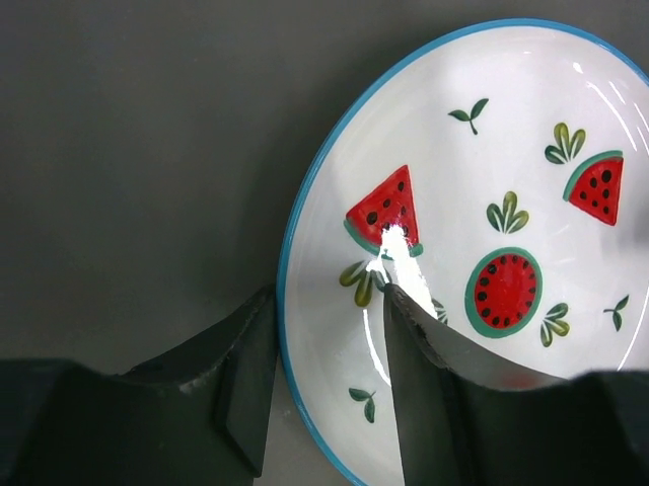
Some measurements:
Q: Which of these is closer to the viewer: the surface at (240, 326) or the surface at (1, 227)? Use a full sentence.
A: Comparing how far the surface at (240, 326) and the surface at (1, 227) are from the camera, the nearer is the surface at (240, 326).
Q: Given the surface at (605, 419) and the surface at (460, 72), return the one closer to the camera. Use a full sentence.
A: Of the surface at (605, 419) and the surface at (460, 72), nearest the camera position is the surface at (605, 419).
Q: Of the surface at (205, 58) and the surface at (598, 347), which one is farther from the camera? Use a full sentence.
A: For the surface at (598, 347) versus the surface at (205, 58), the deeper object is the surface at (598, 347).
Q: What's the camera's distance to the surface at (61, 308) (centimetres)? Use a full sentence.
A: The surface at (61, 308) lies at roughly 13.1 cm from the camera.
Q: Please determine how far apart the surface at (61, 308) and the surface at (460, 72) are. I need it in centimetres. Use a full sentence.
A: distance from the surface at (61, 308) to the surface at (460, 72) is roughly 16.6 cm
